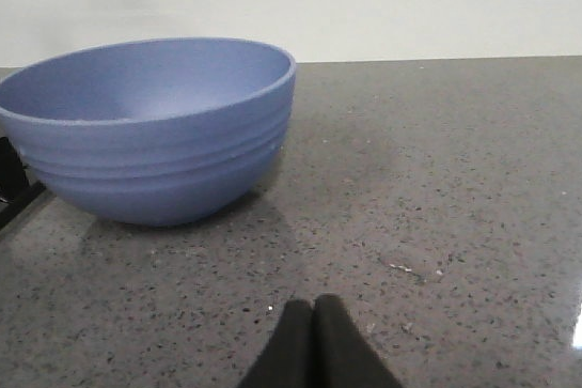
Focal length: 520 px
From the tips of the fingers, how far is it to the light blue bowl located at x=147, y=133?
12.9 cm
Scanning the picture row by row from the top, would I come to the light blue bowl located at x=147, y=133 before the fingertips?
yes
